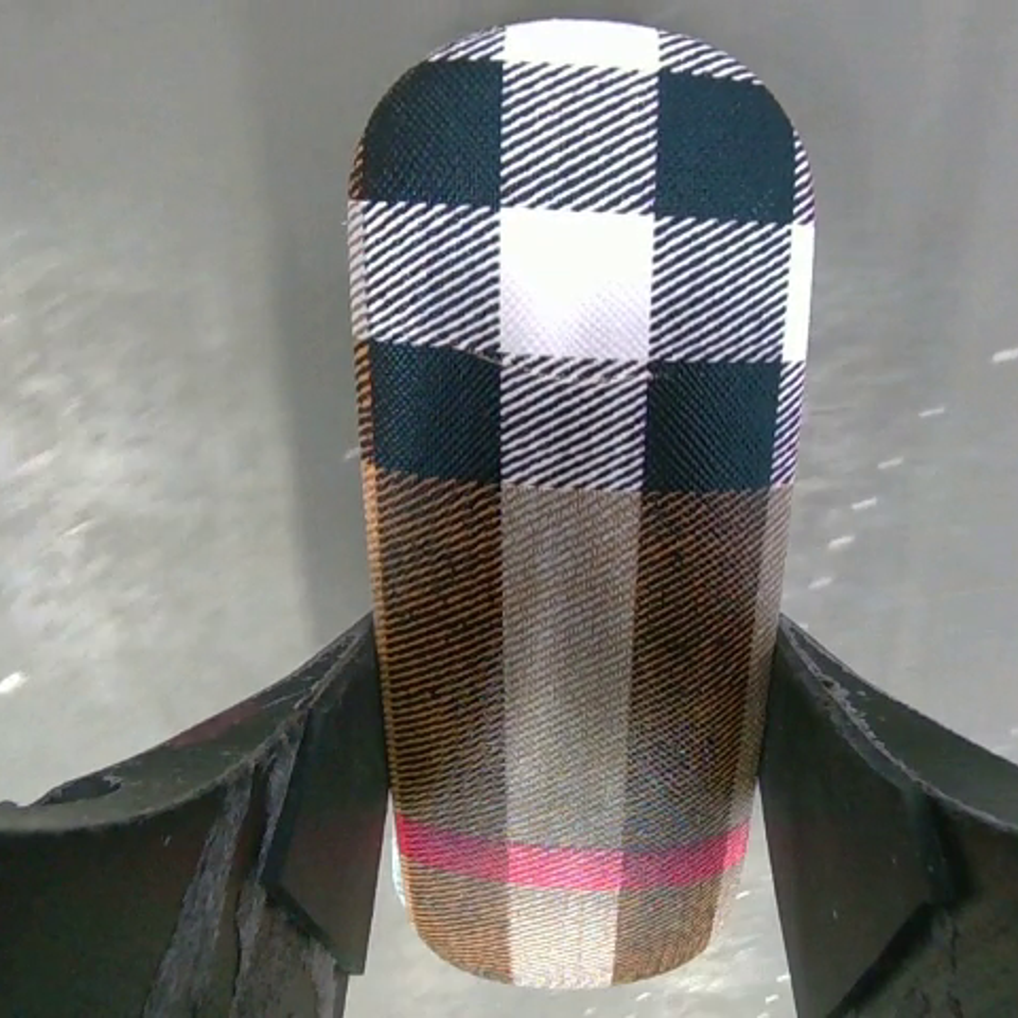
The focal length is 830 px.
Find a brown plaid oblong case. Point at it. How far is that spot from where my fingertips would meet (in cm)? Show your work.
Where the fingertips would meet: pixel (583, 629), depth ≈ 14.9 cm
Brown plaid oblong case: pixel (584, 191), depth ≈ 9.8 cm
Forward = object depth − fingertip depth = 9.8 − 14.9 = -5.1 cm
Right of the fingertips ≈ 0.1 cm
Down from the fingertips ≈ -5.9 cm
Total distance = √(forward² + right² + down²) = √((-5.1)² + 0.1² + (-5.9)²) = 7.8 cm
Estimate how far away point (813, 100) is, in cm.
13.0
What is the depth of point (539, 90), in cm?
9.7
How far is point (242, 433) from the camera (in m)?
0.14
